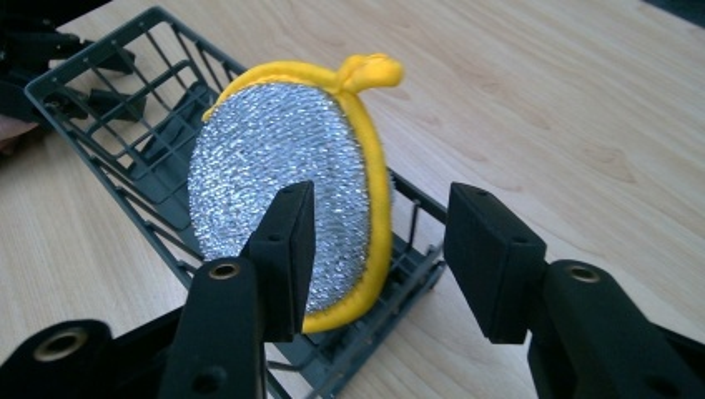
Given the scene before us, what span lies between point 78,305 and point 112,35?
0.18 m

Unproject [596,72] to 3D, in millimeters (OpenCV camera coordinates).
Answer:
(204, -106, 299)

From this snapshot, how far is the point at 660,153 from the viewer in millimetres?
258

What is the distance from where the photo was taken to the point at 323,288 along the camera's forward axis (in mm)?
143

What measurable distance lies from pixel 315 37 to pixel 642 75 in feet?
0.93

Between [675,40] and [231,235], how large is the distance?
391 millimetres

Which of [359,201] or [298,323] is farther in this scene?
[359,201]

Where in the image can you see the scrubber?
(286, 178)

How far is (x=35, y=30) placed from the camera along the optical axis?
0.971 feet

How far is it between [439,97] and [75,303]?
311mm

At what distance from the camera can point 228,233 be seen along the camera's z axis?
165mm

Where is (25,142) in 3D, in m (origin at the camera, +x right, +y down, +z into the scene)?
(-0.291, -0.051, 0.320)

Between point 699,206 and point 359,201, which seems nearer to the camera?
point 359,201

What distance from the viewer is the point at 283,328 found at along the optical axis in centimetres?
7.7

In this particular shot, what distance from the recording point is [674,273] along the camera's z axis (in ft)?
0.72

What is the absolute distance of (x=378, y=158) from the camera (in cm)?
12.9

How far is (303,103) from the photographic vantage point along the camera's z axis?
139mm

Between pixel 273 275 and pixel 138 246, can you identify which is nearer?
pixel 273 275
